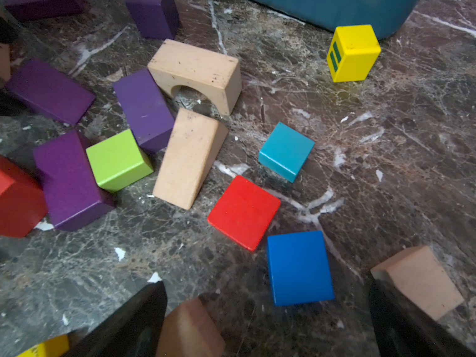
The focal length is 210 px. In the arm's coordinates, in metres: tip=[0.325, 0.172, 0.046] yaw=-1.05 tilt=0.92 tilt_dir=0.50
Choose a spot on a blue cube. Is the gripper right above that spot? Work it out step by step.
Blue cube: at (299, 268)
Spot straight below the gripper: (263, 292)
Offset right in the image ≈ 0.016 m
Offset up in the image ≈ 0.010 m
Image right, in the arm's axes = (cos(yaw), sin(yaw)) = (cos(-1.05), sin(-1.05)) = (0.498, -0.867)
Image up, in the arm's axes = (-sin(yaw), cos(yaw)) = (0.867, 0.498)
Move = offset right · image right + offset up · image up = 0.016 · (0.498, -0.867) + 0.010 · (0.867, 0.498) = (0.017, -0.009) m
Goal = tip + move = (0.325, 0.172) + (0.017, -0.009) = (0.342, 0.163) m
Distance to move = √(0.017² + (-0.009)²) = 0.019 m
Lined up (within 0.02 m)? 0.019 < 0.02, so yes
